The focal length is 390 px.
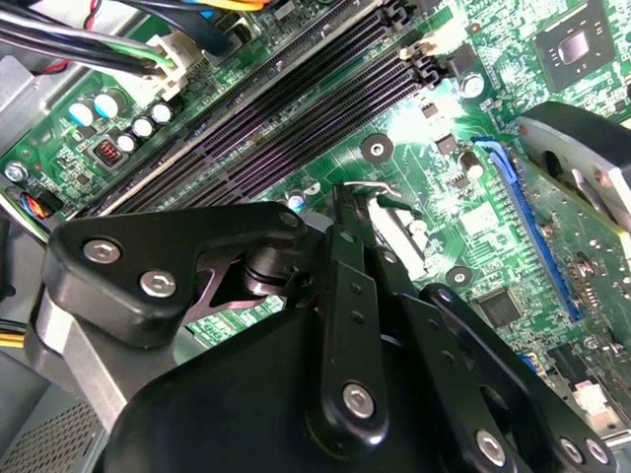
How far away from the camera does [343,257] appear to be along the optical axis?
0.351 ft

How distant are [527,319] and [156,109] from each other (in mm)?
190

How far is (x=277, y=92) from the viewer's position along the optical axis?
13.0cm

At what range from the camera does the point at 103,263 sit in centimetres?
7.0

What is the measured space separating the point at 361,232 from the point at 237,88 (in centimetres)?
6.3

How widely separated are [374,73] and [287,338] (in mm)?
92

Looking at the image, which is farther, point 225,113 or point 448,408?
point 225,113

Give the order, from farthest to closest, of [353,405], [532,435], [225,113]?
[225,113] → [532,435] → [353,405]

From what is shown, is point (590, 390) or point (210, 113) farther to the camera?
point (590, 390)

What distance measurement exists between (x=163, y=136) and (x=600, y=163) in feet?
0.433

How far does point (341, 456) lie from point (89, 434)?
13.7cm

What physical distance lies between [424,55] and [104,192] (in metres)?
0.125

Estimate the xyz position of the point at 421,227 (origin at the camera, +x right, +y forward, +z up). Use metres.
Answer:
(0.044, 0.161, 0.003)

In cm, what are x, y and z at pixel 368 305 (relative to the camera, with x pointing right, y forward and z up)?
(1.2, 8.9, -1.6)

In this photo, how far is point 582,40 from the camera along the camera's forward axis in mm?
125

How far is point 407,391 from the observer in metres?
0.079

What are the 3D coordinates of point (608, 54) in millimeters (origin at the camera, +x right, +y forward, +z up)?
(97, 127, 59)

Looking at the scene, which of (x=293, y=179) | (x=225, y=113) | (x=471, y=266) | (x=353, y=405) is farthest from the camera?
(x=471, y=266)

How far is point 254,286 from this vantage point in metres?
0.110

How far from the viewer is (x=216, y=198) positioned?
0.498ft

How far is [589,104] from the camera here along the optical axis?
13.6 cm

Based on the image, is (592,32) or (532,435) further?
(592,32)

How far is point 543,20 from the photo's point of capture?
0.402ft
